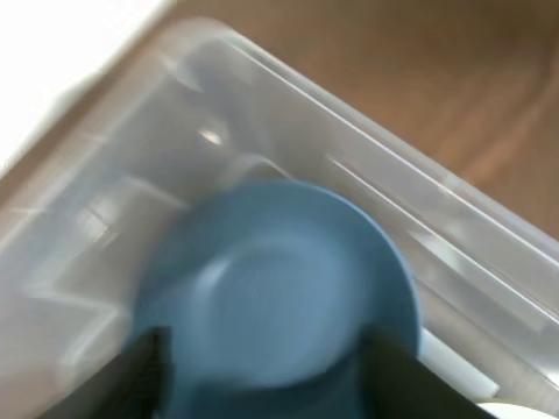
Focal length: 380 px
What's the move from fingertips to the container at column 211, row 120, per gripper axis? Give it in inches. Positive means left and up and forward.
Answer: [1.1, 0.6, 6.9]
